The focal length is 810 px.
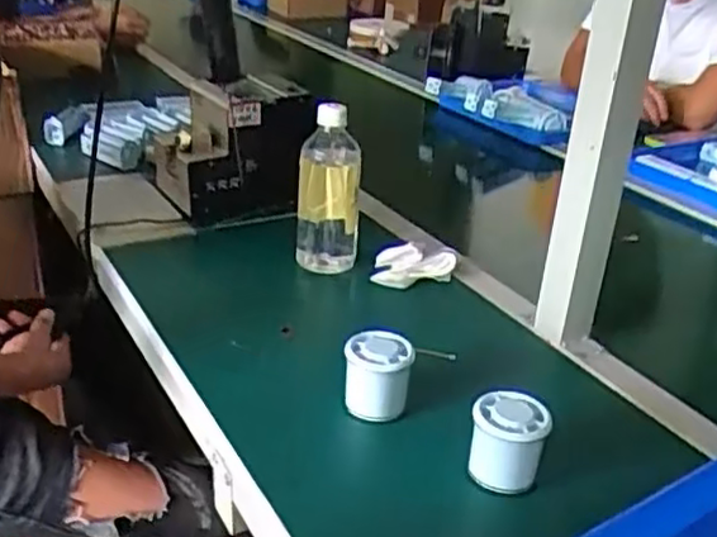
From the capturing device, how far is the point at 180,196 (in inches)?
42.23

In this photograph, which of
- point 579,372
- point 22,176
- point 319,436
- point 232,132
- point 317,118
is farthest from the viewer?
point 22,176

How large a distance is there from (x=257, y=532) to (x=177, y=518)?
44.1cm

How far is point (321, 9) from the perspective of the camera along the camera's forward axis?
2394 mm

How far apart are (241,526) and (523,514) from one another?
236 mm

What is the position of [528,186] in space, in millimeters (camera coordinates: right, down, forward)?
(284, -135, 1369)

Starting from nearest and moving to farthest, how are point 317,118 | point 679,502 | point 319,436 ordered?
point 679,502 → point 319,436 → point 317,118

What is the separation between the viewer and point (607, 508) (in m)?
0.572

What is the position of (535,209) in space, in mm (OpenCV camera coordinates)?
(289, -96, 1344)

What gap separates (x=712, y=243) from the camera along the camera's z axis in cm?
114.7

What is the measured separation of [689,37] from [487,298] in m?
1.158

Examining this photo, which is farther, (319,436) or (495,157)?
(495,157)

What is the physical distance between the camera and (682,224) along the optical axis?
115.2 cm

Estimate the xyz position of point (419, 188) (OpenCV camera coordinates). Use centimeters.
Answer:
(10.2, -13.4, 137.1)

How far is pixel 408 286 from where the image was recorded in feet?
2.968

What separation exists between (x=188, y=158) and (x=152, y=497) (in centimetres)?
42.8

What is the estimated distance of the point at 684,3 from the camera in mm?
1625

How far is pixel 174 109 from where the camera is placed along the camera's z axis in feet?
4.318

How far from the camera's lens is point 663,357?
4.191 feet

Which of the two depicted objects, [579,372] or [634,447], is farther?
[579,372]

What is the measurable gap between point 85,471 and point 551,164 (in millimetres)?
942

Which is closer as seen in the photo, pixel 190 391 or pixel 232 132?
pixel 190 391

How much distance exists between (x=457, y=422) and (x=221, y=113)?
54.1cm
